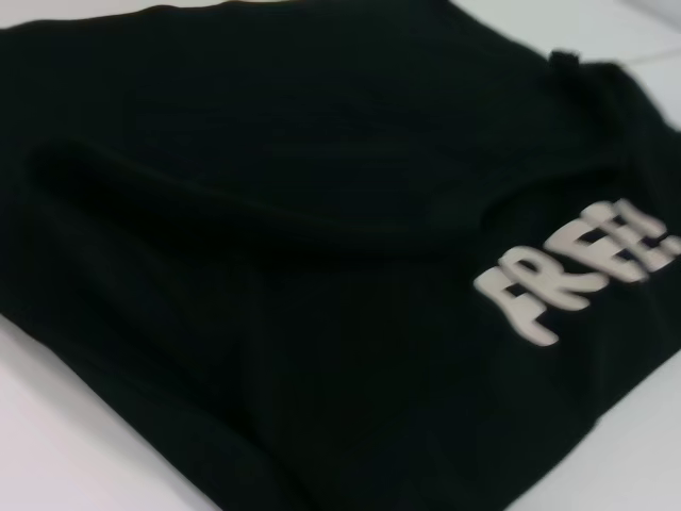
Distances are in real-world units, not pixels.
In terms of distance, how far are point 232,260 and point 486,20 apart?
1.564 feet

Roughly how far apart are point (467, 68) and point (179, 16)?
0.729 ft

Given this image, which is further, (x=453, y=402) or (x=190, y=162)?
(x=190, y=162)

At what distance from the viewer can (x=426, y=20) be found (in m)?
0.576

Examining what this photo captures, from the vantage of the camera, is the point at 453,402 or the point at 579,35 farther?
the point at 579,35

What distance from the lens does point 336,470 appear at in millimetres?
214

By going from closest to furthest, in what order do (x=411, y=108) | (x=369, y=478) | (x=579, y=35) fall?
1. (x=369, y=478)
2. (x=411, y=108)
3. (x=579, y=35)

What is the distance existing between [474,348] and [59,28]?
0.338 meters

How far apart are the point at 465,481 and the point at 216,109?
26.3cm

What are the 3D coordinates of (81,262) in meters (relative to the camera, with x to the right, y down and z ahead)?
(-0.101, 0.001, 0.261)

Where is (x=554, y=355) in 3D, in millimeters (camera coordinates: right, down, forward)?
(93, 40, 273)

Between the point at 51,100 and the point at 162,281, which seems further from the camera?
the point at 51,100

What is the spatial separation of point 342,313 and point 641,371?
134 mm

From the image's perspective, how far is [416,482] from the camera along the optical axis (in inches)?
8.47

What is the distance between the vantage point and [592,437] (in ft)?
0.868

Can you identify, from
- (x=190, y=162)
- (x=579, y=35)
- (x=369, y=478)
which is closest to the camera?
(x=369, y=478)

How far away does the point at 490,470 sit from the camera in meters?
0.227

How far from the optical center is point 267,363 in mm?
238

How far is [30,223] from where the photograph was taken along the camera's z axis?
0.897ft

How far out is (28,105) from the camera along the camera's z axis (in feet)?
1.147

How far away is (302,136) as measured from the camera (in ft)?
1.249

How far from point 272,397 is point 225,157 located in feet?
0.539

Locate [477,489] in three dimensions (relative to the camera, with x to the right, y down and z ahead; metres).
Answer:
(0.049, 0.078, 0.221)
